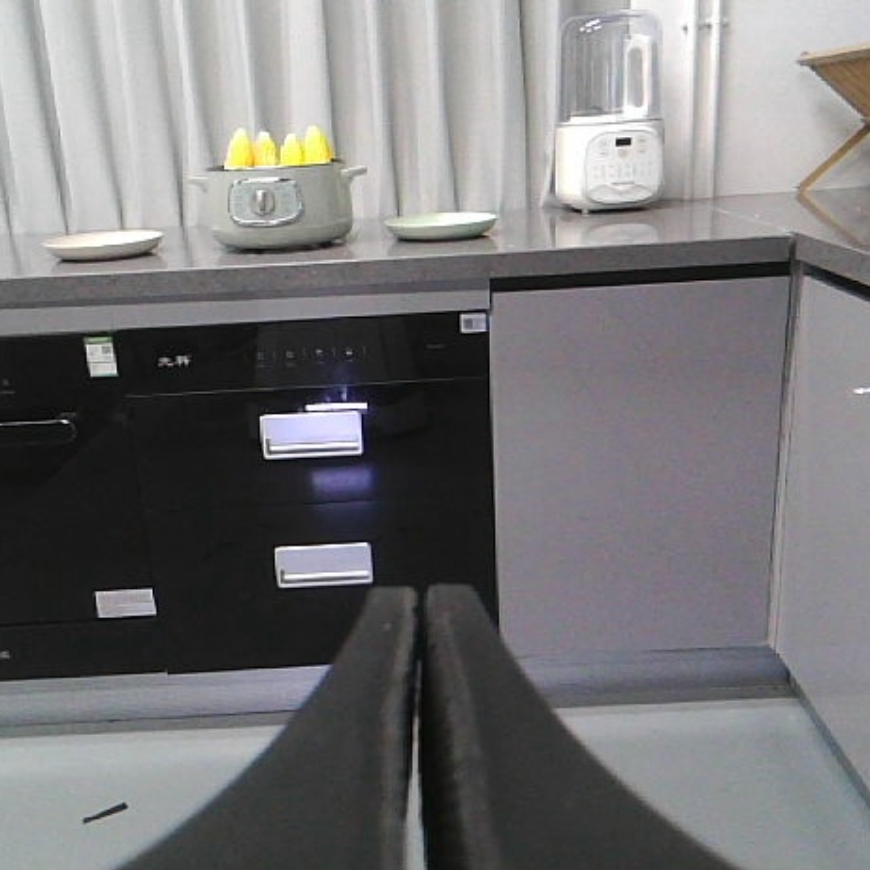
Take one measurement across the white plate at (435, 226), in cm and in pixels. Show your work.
True size ~ 17.5 cm
Edge pixels: (391, 229), (494, 222)
Size in pixels = sqrt((494 - 391)**2 + (229 - 222)**2) = 103 px
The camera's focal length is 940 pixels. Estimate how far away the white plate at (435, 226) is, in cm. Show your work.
Distance = focal length * true size / size in pixels = 940 * 17.5 / 103 = 159.7 cm
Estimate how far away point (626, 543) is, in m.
1.582
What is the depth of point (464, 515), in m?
1.568
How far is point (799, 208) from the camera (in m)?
1.696
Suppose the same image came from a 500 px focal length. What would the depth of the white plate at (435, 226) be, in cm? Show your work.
Distance = focal length * true size / size in pixels = 500 * 17.5 / 103 = 85.0 cm
